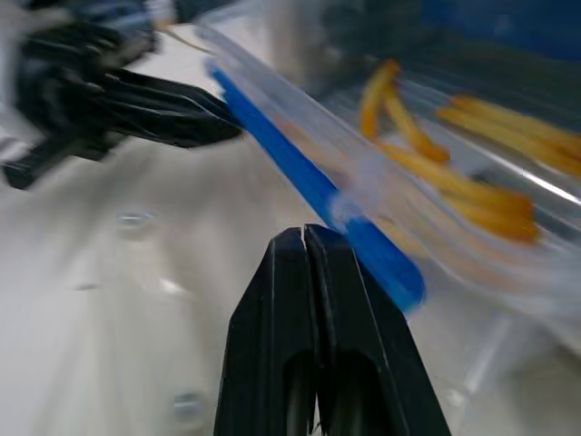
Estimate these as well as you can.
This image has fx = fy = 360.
> From where the camera sits, does the spot at [193, 214] lie nearer than the spot at [59, 127]? Answer yes or no.
No.
> Estimate the camera's range to the spot at [99, 159]. In inches, please.
7.5 inches.
> depth of the spot at [86, 244]
In inches, please.
8.8 inches.
> Please compare the spot at [331, 310] and the spot at [201, 268] and say which is nearer to the camera.
The spot at [331, 310].
> how far between the spot at [192, 141] and the spot at [331, 310]
In inches, please.
5.2 inches.
> How far does the spot at [192, 141] lie from the point of view of this shot, in inches?
6.7 inches.
> How far does the spot at [99, 159] sit from the spot at [193, 214], in inches?
2.6 inches.
